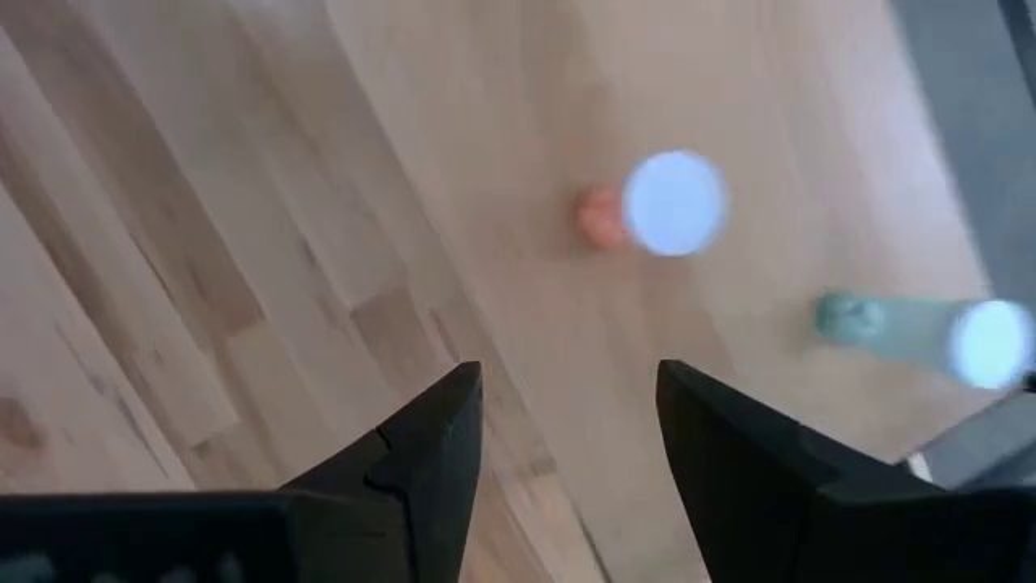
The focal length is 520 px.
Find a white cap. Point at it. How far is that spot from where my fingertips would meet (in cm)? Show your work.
Where the fingertips would meet: at (579, 383), depth ≈ 10.9 cm
White cap: at (991, 334), depth ≈ 14.9 cm
Forward = object depth − fingertip depth = 14.9 − 10.9 = 4.0 cm
Right of the fingertips ≈ 12.3 cm
Down from the fingertips ≈ -0.7 cm
Total distance = √(forward² + right² + down²) = √(4.0² + 12.3² + (-0.7)²) = 13.0 cm
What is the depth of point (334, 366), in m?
0.33
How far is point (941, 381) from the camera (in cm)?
22.0
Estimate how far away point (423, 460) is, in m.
0.07
